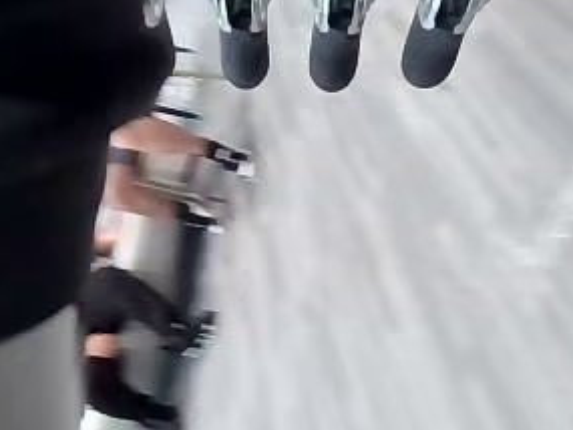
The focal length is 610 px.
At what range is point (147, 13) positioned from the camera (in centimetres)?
8.1

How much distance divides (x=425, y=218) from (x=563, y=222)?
0.288m

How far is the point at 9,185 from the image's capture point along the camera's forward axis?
0.271 feet

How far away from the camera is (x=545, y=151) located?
0.841 meters

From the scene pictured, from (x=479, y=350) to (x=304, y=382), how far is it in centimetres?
52.3

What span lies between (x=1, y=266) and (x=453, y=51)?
107mm

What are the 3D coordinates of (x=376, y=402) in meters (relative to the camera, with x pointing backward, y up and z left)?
(-1.074, -0.323, -0.156)

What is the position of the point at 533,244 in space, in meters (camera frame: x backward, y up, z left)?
(-0.831, -0.037, -0.328)

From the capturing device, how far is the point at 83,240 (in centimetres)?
10.1

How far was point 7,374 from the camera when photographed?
0.107 meters

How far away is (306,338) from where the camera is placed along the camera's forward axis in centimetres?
135.6

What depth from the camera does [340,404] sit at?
1.175m

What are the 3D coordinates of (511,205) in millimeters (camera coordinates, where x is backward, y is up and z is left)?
(-880, 15, -318)

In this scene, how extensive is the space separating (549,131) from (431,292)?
0.311 meters

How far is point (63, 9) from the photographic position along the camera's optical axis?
0.061m

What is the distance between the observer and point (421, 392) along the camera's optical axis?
3.189ft

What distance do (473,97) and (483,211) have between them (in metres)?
0.199
